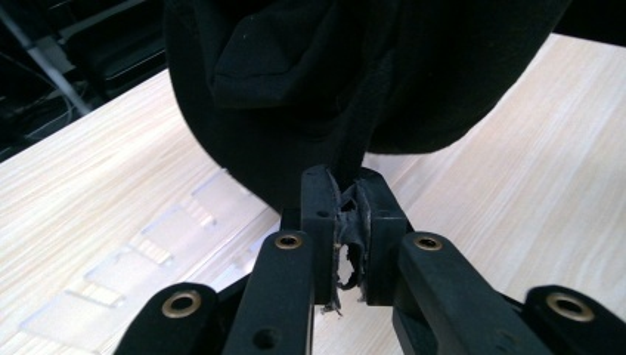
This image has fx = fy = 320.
Operator: How far from the spot at pixel <235, 148> is the cloth @ <332, 82>? Tell me briefly.
Robot: Just about 10 cm.
Operator: The cloth @ <332, 82> vs the spot at pixel <74, 218>: is the first one farther from the camera? Write 1 for yes and 0 for no.
Robot: 0
Operator: Can you tell me whether the spot at pixel <172, 240> or the spot at pixel <495, 153> is closer to the camera? Answer in a sentence.
Robot: The spot at pixel <172, 240> is closer.
Operator: Work out whether the spot at pixel <316, 219> or the spot at pixel <142, 195> is the more distant one. Tell me briefly.
Robot: Farther: the spot at pixel <142, 195>
Operator: Which sits closer to the camera, the spot at pixel <235, 148> or the spot at pixel <595, 85>, in this frame? Tell me briefly.
Robot: Should be the spot at pixel <235, 148>.
Operator: Give an estimate of the distance between the spot at pixel <74, 218> and the spot at pixel <142, 195>. Answer in a sentence.
Robot: They're about 7 cm apart.
